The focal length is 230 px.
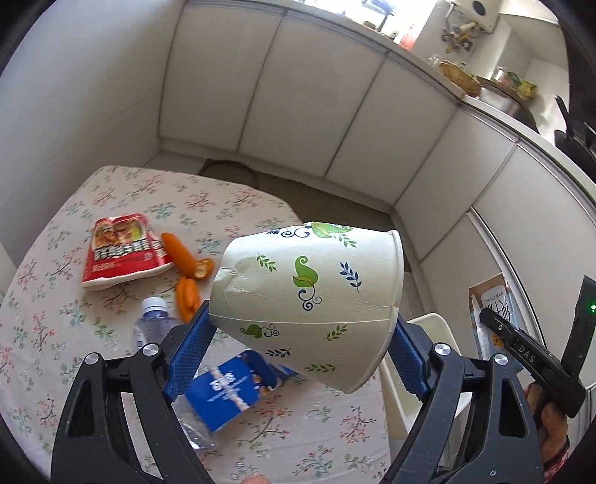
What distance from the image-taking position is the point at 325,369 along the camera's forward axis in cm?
9.1

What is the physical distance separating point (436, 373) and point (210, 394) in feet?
0.640

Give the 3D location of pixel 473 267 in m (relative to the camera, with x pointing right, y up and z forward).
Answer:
(0.558, -0.076, 0.568)

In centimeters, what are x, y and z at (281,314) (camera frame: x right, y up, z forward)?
(-0.7, -2.9, 9.0)

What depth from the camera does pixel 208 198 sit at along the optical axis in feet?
1.289

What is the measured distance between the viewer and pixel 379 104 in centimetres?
73.7

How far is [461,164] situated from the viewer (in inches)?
26.70

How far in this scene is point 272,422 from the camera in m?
0.201

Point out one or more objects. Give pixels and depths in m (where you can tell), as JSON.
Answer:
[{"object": "red snack bag", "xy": [119, 246], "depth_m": 0.220}, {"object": "carton", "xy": [495, 295]}, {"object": "clear bottle", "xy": [149, 324]}, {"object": "blue box", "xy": [227, 387], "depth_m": 0.185}, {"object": "floral table", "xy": [112, 194], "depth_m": 0.318}, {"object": "dented white paper cup", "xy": [309, 298], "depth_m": 0.090}]

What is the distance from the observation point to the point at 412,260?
3.016ft

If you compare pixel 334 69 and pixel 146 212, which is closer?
pixel 146 212

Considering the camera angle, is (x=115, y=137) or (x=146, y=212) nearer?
(x=146, y=212)

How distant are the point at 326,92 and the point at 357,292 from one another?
86.3 cm

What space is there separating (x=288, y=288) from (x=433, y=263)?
0.838 metres

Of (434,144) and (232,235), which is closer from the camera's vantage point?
(232,235)

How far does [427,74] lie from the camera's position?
607 mm

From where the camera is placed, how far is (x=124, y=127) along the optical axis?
541 millimetres

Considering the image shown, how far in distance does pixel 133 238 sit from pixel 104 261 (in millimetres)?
50
